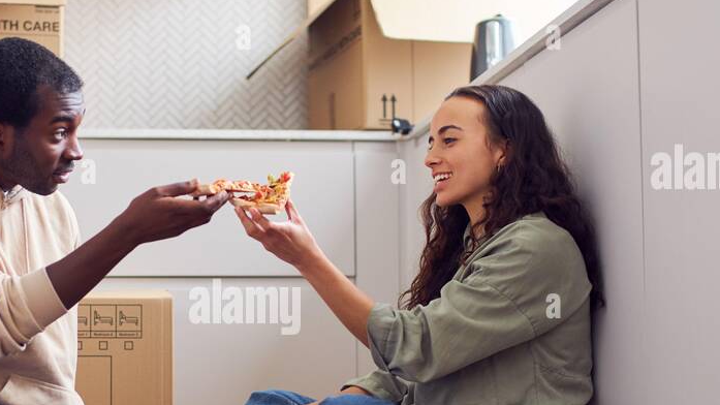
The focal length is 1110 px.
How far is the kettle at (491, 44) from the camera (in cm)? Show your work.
Edge pixels: (502, 15), (472, 82)
Physical span ~ 17.7 cm
Apparent span = sqrt((502 - 472)**2 + (82 - 15)**2) = 73 px
Depth = focal length * physical span / apparent span = 1110 * 17.7 / 73 = 269.1 cm
